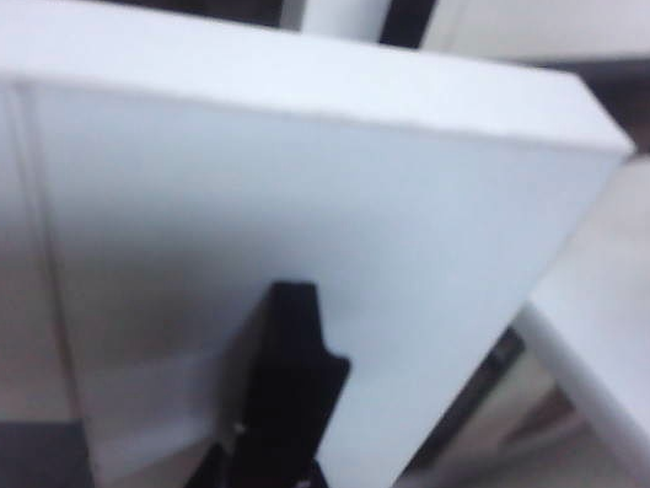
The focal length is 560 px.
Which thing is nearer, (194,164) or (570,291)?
(194,164)

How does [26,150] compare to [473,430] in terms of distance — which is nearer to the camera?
[26,150]

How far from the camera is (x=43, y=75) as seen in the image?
0.066 metres

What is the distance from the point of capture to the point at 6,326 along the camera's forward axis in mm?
92

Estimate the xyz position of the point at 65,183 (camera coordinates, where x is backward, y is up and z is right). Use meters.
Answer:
(-0.077, 0.008, -0.036)

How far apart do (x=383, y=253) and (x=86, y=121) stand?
0.179 ft

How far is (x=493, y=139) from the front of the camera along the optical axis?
0.291 ft

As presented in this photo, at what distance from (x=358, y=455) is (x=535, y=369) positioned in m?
0.556

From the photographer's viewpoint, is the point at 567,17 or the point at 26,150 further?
the point at 567,17

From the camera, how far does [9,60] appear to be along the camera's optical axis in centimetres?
6.5

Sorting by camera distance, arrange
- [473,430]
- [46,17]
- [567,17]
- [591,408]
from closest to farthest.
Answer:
[46,17] < [591,408] < [567,17] < [473,430]

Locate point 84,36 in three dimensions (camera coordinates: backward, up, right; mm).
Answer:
(-70, 26, -31)

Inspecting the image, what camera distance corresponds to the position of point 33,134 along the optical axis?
7.1cm

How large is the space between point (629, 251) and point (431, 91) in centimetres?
21.0

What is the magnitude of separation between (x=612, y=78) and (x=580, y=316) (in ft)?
0.496

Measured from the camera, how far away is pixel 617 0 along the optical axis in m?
0.260

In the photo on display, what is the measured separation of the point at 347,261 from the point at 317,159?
0.078ft

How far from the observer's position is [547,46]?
0.856ft

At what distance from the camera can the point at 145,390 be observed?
109 mm

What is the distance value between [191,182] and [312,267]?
29 mm

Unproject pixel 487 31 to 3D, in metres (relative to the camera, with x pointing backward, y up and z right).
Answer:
(-0.238, 0.090, 0.068)

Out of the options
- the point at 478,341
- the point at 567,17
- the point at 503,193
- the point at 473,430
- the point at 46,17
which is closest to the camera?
the point at 46,17

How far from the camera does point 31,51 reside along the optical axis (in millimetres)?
67
